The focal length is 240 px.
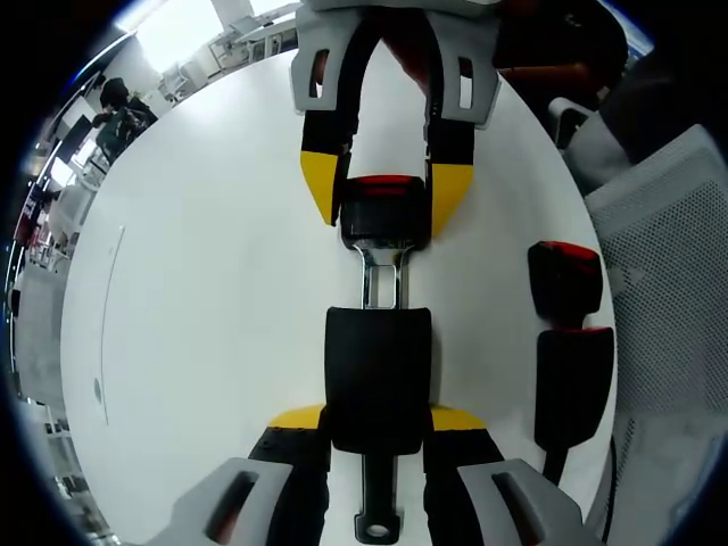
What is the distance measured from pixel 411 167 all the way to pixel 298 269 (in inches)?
4.32

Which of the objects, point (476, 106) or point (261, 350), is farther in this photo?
point (261, 350)

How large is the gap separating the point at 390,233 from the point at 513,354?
103 mm

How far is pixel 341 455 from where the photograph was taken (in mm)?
118

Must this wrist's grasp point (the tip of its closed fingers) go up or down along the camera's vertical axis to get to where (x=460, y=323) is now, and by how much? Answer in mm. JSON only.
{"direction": "up", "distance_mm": 38}

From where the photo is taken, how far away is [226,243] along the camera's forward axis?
160 millimetres

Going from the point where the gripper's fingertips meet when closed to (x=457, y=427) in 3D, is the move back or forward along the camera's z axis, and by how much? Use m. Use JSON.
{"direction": "back", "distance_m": 0.037}

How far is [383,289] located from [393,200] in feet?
0.17

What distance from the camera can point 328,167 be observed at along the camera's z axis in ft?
0.36

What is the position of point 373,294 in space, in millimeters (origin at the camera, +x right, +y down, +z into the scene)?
(0, 3, 141)

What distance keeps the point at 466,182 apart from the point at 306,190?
115 millimetres

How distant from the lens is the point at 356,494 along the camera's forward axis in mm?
110

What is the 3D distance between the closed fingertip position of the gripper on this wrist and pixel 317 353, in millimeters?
46

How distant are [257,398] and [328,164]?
14.5cm

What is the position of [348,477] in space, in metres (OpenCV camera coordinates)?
(-0.016, 0.115, 0.114)

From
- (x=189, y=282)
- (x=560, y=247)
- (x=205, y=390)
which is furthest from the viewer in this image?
(x=189, y=282)

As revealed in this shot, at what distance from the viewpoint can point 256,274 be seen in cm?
15.1

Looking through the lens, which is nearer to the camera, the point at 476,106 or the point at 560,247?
the point at 476,106

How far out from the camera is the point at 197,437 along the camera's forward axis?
0.12 metres

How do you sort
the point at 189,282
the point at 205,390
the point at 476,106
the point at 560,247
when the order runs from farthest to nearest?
1. the point at 189,282
2. the point at 205,390
3. the point at 560,247
4. the point at 476,106

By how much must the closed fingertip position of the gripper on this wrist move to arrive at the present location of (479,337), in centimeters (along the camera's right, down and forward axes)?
(5.8, -3.0, 1.5)

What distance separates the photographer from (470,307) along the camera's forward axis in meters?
0.14

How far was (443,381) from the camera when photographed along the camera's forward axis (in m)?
0.13

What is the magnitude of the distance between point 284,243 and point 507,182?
17.4 cm

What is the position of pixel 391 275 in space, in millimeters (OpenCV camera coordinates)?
(10, -8, 143)

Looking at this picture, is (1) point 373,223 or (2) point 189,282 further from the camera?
(2) point 189,282

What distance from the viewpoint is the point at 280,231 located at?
0.517ft
